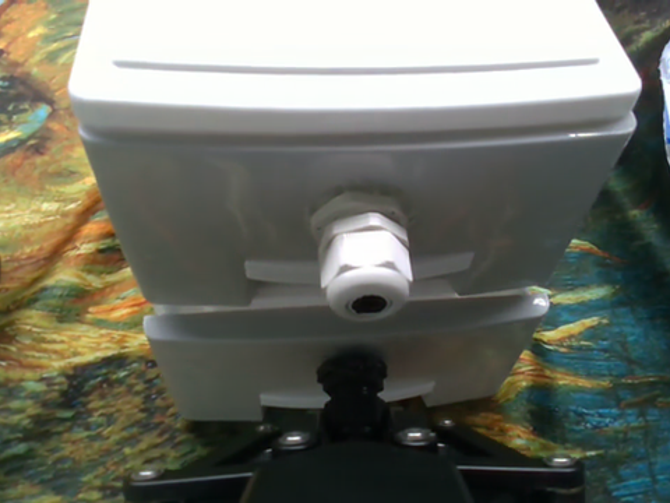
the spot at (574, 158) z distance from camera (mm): 183
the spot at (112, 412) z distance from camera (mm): 312
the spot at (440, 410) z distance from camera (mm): 317
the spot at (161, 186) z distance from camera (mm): 184
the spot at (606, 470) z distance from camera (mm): 306
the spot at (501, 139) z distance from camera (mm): 175
